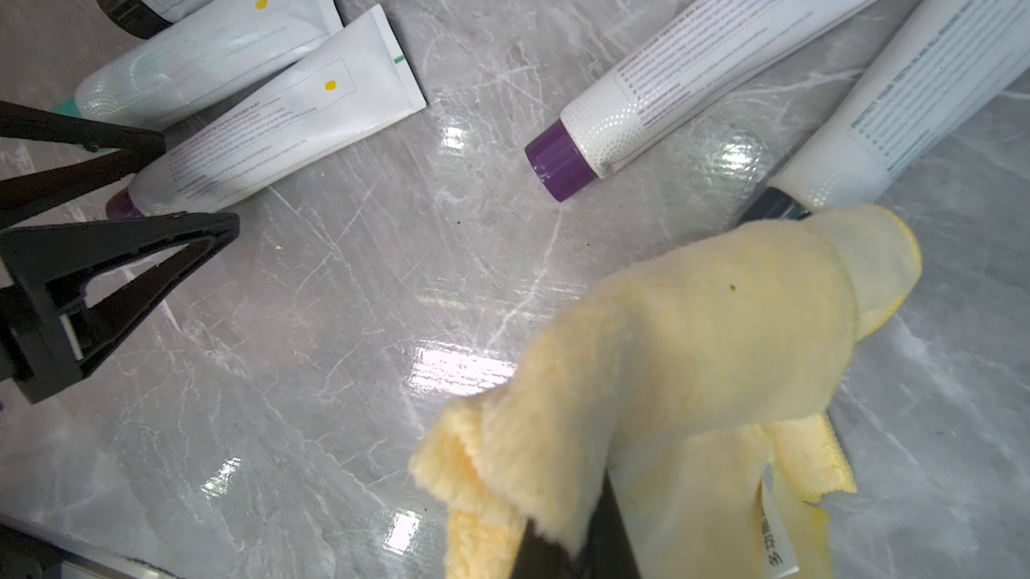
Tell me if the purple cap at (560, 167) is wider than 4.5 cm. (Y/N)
N
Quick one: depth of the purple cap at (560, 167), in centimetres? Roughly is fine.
17
